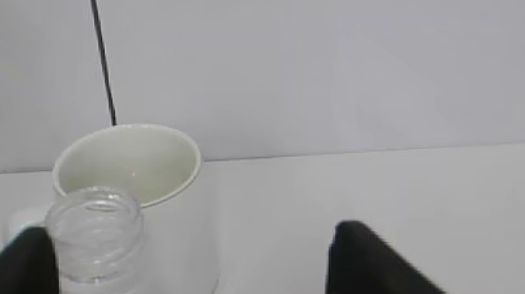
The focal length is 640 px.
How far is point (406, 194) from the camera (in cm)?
43.4
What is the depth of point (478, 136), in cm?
47.4
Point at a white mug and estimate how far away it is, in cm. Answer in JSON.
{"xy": [152, 162], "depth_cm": 38.2}
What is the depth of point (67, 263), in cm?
17.5
